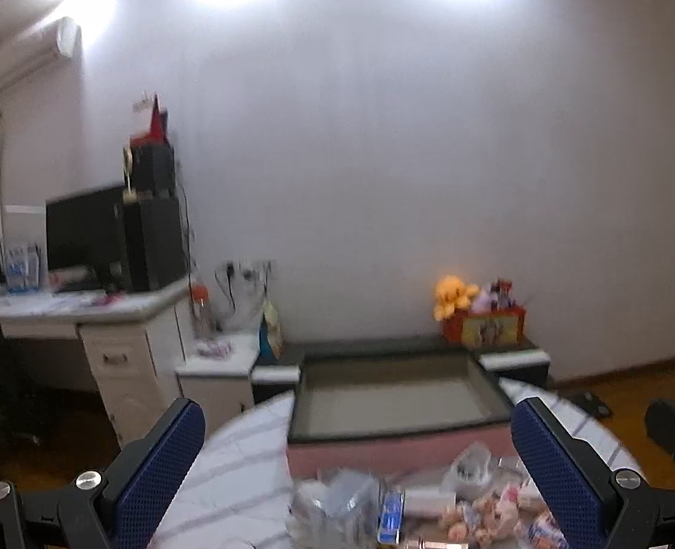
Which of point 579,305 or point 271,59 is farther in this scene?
point 579,305

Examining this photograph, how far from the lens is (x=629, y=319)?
1562mm

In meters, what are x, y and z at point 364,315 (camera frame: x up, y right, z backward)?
(-0.175, 0.116, -1.584)

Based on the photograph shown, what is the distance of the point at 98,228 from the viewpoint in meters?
1.379

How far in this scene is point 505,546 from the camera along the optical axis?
0.775ft

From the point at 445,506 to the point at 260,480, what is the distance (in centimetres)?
20.3

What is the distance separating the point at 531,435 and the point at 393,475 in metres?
0.327

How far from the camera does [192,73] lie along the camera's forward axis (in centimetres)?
141.1

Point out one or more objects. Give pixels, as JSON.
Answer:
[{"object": "clear plastic box", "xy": [336, 524]}]

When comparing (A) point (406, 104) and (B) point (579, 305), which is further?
(B) point (579, 305)

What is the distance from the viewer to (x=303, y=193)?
58.93 inches

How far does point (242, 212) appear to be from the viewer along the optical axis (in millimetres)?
1513

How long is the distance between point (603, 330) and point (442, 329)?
0.945 meters

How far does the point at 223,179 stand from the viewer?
58.67 inches

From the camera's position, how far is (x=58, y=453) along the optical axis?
1229 millimetres

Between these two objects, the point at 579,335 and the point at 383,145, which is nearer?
the point at 383,145

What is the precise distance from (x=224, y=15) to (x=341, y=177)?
987mm

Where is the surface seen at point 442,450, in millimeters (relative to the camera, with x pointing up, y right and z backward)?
(-193, 115, -362)
